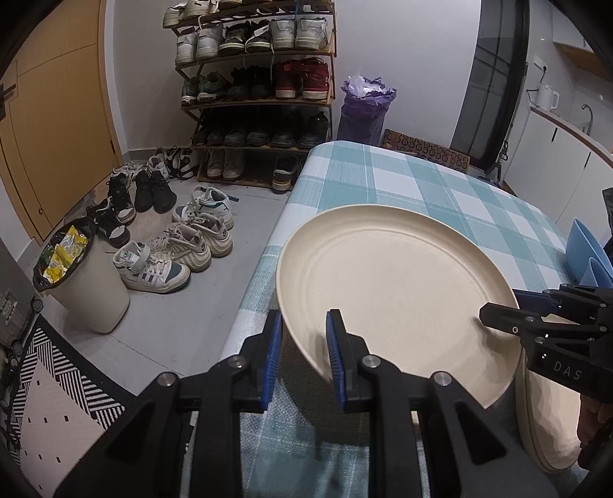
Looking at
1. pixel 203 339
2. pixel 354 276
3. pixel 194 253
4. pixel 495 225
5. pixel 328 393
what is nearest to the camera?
pixel 328 393

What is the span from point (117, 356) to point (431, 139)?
5.141 ft

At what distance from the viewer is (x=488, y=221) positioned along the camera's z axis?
307mm

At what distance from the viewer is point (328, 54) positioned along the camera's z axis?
63.3 centimetres

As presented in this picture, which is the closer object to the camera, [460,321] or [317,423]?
[317,423]

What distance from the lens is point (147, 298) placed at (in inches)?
24.92

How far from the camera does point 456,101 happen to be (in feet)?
2.64

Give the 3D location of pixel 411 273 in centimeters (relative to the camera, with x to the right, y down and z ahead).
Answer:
(8.6, 1.9, 18.1)

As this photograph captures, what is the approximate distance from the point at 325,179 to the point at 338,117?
85.8 centimetres

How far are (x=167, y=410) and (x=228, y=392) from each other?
0.068 ft

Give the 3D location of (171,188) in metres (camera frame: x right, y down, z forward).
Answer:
(-0.709, -0.325, 1.070)

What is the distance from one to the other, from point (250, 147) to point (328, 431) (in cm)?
102.0

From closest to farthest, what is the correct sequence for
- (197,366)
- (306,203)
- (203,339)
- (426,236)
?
(426,236), (306,203), (197,366), (203,339)

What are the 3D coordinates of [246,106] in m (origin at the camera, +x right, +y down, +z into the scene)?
(-0.283, -0.674, 0.947)

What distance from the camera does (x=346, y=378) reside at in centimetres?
7.0

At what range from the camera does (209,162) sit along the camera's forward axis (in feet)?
3.62

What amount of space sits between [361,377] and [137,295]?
2.689 feet

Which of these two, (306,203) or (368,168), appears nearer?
(306,203)

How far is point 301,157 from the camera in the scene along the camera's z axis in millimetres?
1012

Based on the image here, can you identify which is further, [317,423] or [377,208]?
[377,208]

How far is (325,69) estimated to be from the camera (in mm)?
704

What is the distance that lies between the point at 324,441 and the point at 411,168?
0.43 metres

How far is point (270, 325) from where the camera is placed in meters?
0.10
